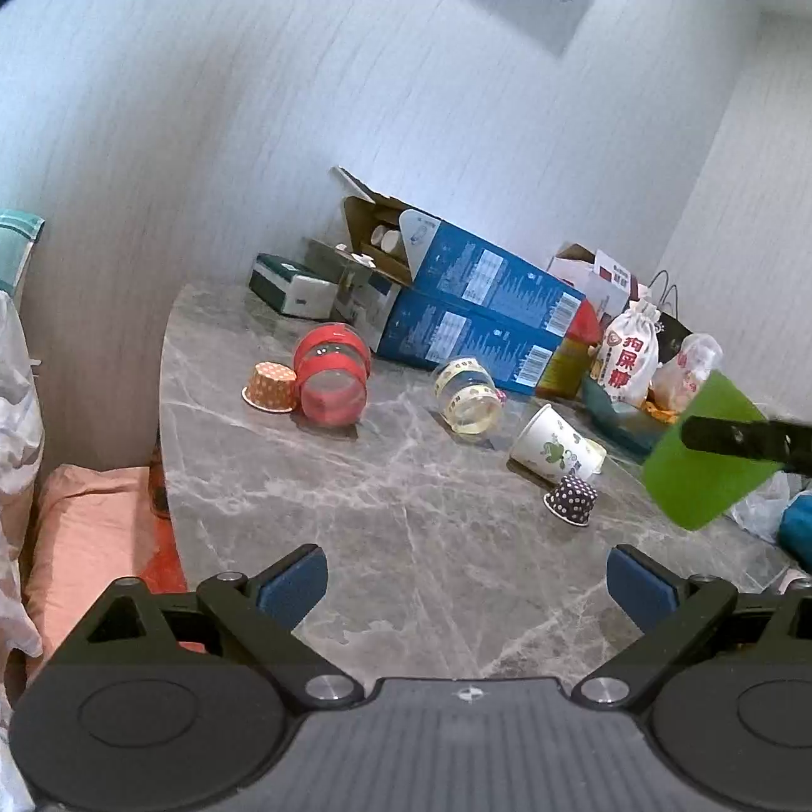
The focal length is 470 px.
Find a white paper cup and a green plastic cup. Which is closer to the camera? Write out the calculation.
White paper cup: pixel (547, 446), depth ≈ 45.2 cm
Green plastic cup: pixel (693, 486), depth ≈ 22.6 cm
Compare the depths: 22.6 < 45.2
Closer: green plastic cup
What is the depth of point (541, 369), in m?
0.791
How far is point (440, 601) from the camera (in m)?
0.255
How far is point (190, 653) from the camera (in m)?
0.061
